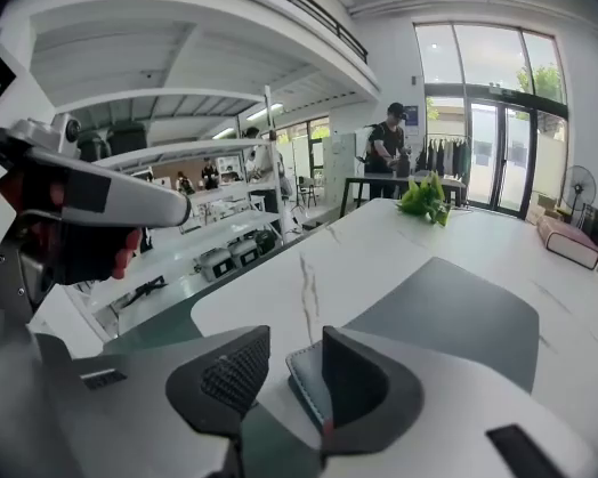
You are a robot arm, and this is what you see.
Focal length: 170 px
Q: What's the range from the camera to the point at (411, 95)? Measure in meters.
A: About 2.69 metres
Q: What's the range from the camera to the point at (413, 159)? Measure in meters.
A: About 3.22 metres
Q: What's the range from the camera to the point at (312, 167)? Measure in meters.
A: About 5.14 metres
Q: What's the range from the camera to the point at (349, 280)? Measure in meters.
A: About 0.22 metres
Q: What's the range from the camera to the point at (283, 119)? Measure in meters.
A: About 4.78 metres
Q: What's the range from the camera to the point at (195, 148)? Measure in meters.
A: About 1.12 metres
